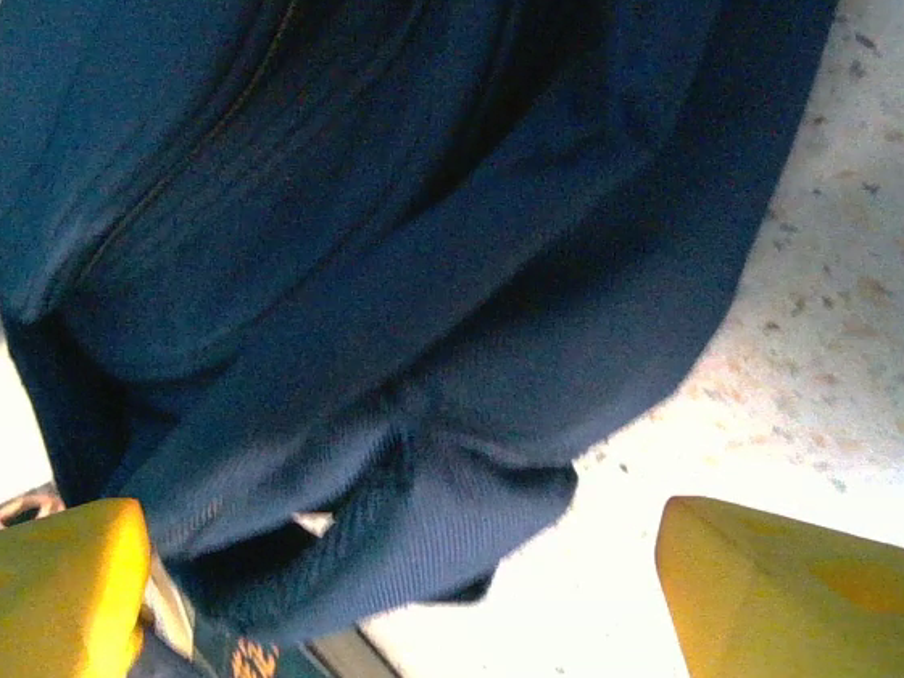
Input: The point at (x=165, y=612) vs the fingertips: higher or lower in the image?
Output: lower
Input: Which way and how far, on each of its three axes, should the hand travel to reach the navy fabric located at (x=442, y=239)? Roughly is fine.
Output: right 1 centimeter; up 4 centimeters; forward 3 centimeters
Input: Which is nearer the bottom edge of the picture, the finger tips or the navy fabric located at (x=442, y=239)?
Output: the finger tips
